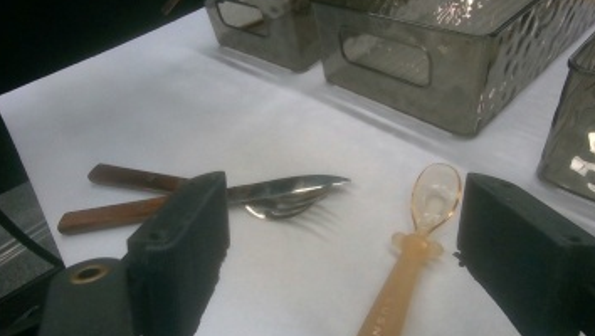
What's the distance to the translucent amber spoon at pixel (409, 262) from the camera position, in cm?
18.7 cm.
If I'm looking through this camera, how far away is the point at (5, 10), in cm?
Maybe 98.2 cm.
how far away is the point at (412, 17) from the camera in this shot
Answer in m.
0.385 m.
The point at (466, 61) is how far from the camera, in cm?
The camera is 21.5 cm from the point at (466, 61).
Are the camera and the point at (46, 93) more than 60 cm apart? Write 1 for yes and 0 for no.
0
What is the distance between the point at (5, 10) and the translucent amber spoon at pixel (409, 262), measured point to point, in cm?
roughly 123.4 cm
